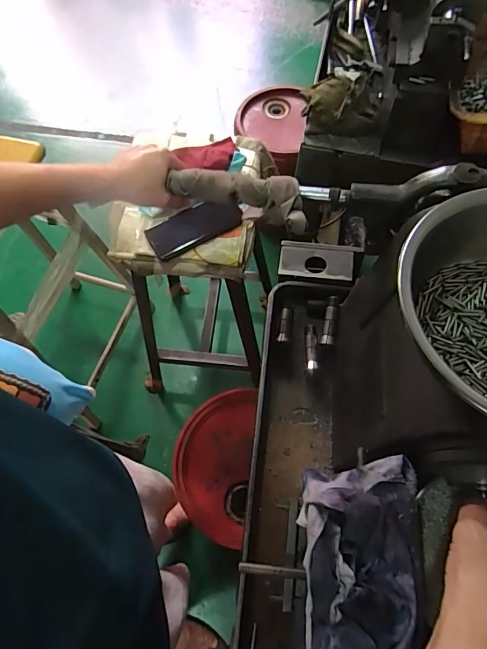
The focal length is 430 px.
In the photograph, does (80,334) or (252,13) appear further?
(252,13)

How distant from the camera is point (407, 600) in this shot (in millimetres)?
294

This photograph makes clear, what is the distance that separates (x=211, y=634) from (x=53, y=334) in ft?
3.223

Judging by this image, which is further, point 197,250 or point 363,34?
point 363,34

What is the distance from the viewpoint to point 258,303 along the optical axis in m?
1.429

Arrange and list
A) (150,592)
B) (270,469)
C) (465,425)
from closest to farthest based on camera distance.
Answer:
(465,425), (150,592), (270,469)

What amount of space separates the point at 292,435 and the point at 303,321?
0.172 m

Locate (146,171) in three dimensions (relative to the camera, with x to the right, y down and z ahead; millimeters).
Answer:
(-110, -172, 484)

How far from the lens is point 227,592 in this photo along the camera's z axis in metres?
1.084

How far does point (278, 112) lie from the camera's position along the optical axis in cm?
135.3

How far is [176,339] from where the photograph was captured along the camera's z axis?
1.399 meters

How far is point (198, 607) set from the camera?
1.068m

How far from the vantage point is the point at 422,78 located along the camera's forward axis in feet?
2.268

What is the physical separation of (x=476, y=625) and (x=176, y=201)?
459 mm

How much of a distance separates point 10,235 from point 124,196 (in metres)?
1.291

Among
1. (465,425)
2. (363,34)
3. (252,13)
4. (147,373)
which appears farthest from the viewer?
(252,13)

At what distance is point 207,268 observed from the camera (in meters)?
0.721

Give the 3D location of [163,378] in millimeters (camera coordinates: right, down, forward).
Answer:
(-244, 166, 1306)

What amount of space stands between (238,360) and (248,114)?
0.789 meters

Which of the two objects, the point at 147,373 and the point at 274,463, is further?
the point at 147,373

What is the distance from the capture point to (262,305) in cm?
142.4

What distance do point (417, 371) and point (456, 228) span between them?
12.3 centimetres

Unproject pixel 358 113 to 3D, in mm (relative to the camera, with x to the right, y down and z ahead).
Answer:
(204, -375, 763)
